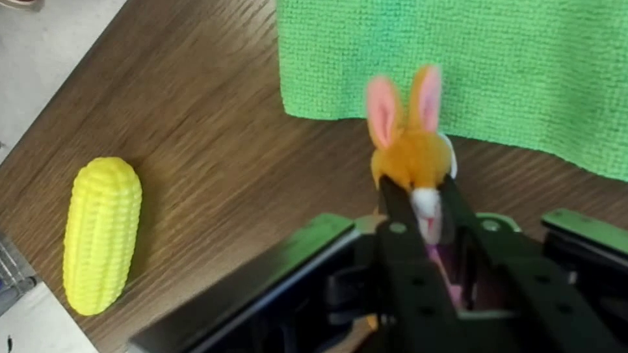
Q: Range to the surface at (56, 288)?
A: 31.2 centimeters
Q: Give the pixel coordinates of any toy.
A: (414, 156)
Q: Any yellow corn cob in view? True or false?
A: True
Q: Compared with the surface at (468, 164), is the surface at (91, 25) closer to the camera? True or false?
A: False
